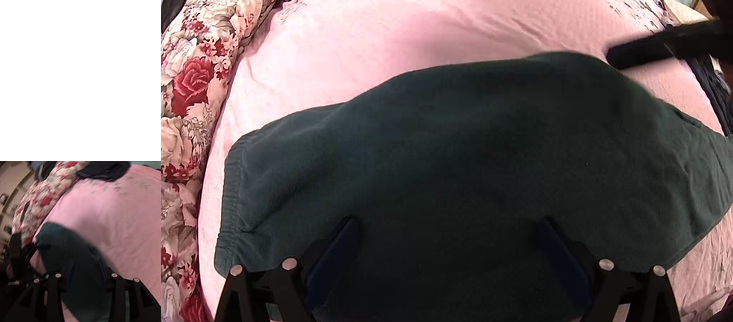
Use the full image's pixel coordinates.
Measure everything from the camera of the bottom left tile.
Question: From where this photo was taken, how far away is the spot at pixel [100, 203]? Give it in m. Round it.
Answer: 0.25

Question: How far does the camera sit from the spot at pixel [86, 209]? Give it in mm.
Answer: 277

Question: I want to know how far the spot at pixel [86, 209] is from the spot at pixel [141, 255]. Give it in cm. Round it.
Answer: 24

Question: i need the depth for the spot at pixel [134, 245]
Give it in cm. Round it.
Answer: 15

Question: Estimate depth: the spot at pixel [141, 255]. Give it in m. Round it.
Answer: 0.14

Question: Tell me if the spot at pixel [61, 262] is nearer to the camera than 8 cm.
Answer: no

